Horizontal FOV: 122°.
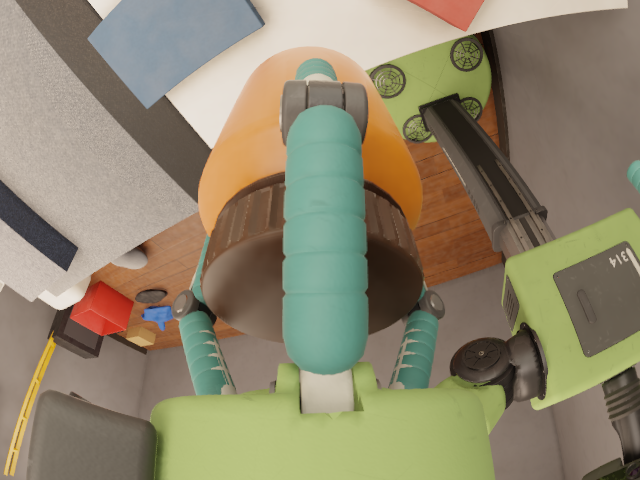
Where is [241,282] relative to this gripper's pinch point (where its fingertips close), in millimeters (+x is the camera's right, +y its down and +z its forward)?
(-18, 33, -48)

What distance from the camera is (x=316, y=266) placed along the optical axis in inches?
1.69

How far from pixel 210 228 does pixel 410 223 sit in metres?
0.076

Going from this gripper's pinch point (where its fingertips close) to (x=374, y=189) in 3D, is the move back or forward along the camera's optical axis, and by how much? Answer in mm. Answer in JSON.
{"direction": "back", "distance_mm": 44}

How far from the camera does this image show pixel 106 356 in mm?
3086

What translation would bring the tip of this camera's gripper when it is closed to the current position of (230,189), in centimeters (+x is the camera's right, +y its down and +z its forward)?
(-2.4, 0.5, -3.7)

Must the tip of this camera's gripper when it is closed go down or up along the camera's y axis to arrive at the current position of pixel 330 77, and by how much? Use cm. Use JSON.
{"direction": "up", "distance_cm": 2.4}

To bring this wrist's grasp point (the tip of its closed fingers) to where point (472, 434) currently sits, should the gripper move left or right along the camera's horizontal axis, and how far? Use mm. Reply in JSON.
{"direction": "right", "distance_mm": 30}

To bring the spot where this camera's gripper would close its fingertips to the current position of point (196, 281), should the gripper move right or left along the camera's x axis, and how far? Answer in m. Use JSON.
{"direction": "left", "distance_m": 0.047}

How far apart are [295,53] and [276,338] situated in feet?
0.454

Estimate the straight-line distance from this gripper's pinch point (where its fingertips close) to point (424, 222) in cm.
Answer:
187.9

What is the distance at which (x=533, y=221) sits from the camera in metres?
0.577

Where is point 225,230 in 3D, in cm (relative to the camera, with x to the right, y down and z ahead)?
(-2.5, -0.2, 7.7)

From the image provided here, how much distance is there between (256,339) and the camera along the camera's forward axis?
3043mm

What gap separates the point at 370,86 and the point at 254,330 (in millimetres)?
119

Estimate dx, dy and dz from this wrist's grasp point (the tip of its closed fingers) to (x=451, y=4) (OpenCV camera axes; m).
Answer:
(0.168, -0.272, 0.139)

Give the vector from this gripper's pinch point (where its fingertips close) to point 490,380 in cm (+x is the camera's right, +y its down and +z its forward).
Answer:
(21.9, 19.8, 17.8)

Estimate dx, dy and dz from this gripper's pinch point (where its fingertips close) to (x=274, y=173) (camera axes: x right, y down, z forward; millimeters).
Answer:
(-9, 2, -43)

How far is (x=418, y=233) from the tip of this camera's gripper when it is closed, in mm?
1947

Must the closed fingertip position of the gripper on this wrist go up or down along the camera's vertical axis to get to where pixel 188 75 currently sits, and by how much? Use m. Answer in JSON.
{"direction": "up", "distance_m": 0.210}
